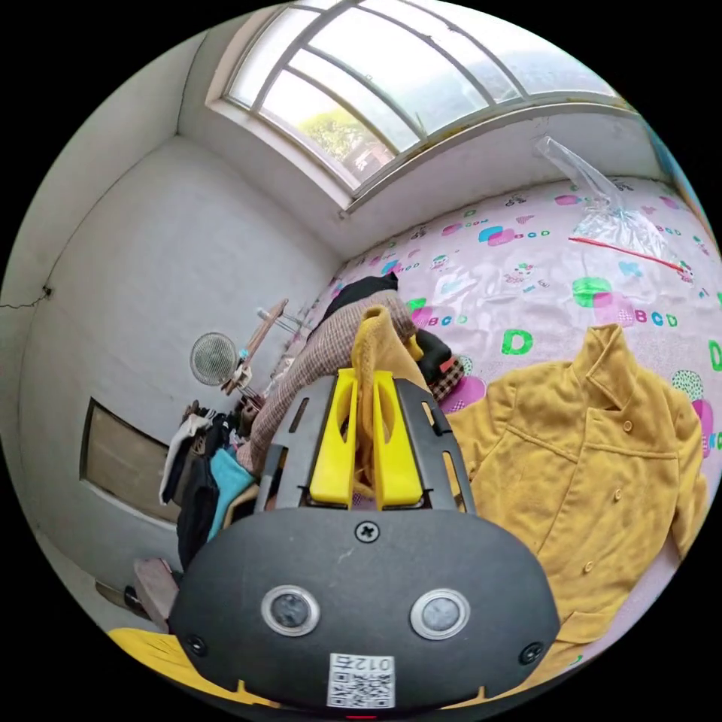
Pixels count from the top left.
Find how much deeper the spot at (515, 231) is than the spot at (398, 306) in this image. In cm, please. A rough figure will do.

28 centimetres

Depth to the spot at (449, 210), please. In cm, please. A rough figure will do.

120 centimetres

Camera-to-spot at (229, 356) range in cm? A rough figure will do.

86 centimetres

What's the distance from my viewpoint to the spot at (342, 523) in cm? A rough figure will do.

5 centimetres

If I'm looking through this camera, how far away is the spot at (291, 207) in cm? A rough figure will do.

169 centimetres

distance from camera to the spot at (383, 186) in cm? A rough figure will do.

123 centimetres

